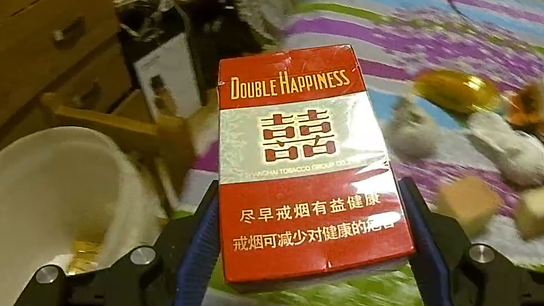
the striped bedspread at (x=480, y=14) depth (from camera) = 27.7 in
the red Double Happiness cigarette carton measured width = 2.2 in
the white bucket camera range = 12.3 in
